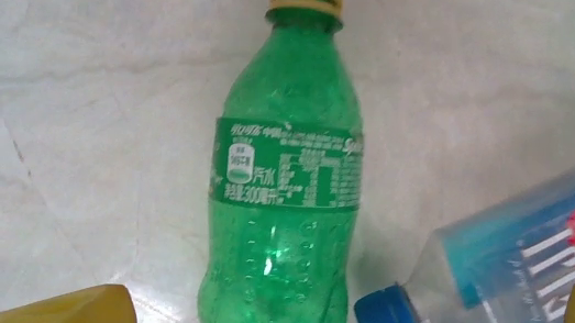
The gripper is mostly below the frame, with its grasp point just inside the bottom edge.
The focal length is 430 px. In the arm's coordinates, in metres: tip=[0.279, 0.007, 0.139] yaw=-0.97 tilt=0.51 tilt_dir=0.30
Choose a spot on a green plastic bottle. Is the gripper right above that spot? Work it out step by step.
Green plastic bottle: at (289, 147)
Going straight down, the gripper lands at: (319, 249)
Error right in the picture ≈ -0.010 m
Error up in the picture ≈ 0.036 m
Picture right, in the arm's axes = (cos(yaw), sin(yaw)) = (cos(-0.97), sin(-0.97)) = (0.565, -0.825)
Picture up, in the arm's axes = (-sin(yaw), cos(yaw)) = (0.825, 0.565)
Move = error right × picture right + error up × picture up = -0.010 × (0.565, -0.825) + 0.036 × (0.825, 0.565) = (0.024, 0.029) m
Goal = tip + move = (0.279, 0.007) + (0.024, 0.029) = (0.303, 0.036) m
Length of the move = √(0.024² + 0.029²) = 0.038 m
Lined up (within 0.02 m)? 0.038 ≥ 0.02, so no
